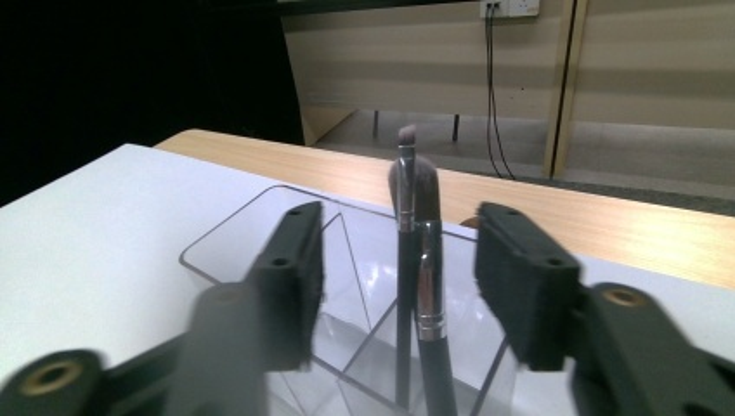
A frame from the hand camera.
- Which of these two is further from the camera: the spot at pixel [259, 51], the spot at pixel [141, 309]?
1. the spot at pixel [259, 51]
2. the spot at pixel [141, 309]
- 1
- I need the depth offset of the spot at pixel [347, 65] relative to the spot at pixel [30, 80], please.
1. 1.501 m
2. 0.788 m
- 2
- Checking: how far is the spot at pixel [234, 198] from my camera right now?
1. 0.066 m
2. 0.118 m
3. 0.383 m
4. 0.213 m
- 3
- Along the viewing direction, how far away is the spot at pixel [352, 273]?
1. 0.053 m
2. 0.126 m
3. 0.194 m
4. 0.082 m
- 3
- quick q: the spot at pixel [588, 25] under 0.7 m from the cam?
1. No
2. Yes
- 1
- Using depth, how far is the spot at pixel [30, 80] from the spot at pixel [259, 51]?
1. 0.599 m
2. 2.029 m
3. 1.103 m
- 1
